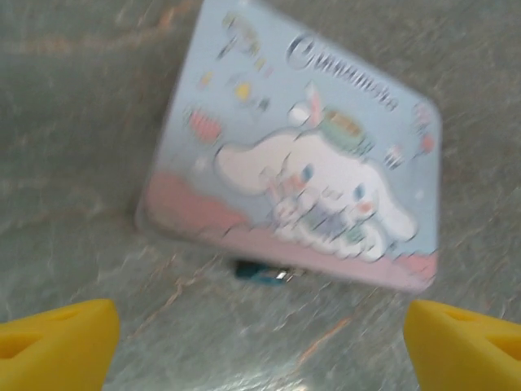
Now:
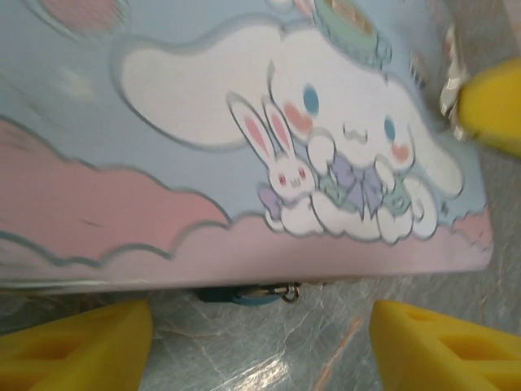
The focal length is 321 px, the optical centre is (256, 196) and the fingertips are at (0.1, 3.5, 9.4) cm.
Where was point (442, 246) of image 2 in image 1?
[383, 269]
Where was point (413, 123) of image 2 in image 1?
[380, 190]
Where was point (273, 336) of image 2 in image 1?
[278, 312]
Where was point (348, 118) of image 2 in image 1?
[330, 184]
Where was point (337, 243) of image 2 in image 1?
[303, 251]
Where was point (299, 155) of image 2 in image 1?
[293, 201]
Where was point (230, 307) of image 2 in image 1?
[253, 285]
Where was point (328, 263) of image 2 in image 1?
[297, 258]
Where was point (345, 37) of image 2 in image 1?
[337, 137]
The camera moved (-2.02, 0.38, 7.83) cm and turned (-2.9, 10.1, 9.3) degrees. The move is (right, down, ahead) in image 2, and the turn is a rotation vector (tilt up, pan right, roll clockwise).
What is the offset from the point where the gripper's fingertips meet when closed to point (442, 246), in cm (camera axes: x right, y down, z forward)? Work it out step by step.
Match in image 1: (383, 269)
Lens distortion: small
With the camera's turn undone = (383, 269) rotated by (2.9, -10.1, -9.3) degrees = (329, 233)
Shift in x = 329 - 442 = -113 px
Pixels from centre = 329 - 256 = 73 px
Depth = (focal length * move right - pixels from centre * move ahead) / shift = (321 * (-2.02) - 73 * 7.83) / (-113) = (-648.42 - 571.59) / (-113) = -1220.01 / (-113) = 10.8 cm
Right of the camera = (x - centre x) * depth / focal length = (442 - 256) * 10.8 / 321 = 6.3 cm
Down from the camera = (y - centre y) * depth / focal length = (246 - 196) * 10.8 / 321 = 1.7 cm
Offset = (right, down, depth) - fingertips = (6.3, 1.7, 10.8) - (0.1, 3.5, 9.4) = (6.2, -1.8, 1.4) cm
Between the fingers? no
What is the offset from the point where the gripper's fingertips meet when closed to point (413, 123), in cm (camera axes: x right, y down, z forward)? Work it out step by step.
Match in image 1: (380, 190)
Lens distortion: small
With the camera's turn undone = (380, 190) rotated by (2.9, -10.1, -9.3) degrees = (315, 160)
Shift in x = 315 - 413 = -98 px
Pixels from centre = 315 - 256 = 59 px
Depth = (focal length * move right - pixels from centre * move ahead) / shift = (321 * (-2.02) - 59 * 7.83) / (-98) = (-648.42 - 461.97) / (-98) = -1110.39 / (-98) = 11.3 cm
Right of the camera = (x - centre x) * depth / focal length = (413 - 256) * 11.3 / 321 = 5.5 cm
Down from the camera = (y - centre y) * depth / focal length = (123 - 196) * 11.3 / 321 = -2.6 cm
Offset = (right, down, depth) - fingertips = (5.5, -2.6, 11.3) - (0.1, 3.5, 9.4) = (5.4, -6.1, 1.9) cm
Between the fingers? no
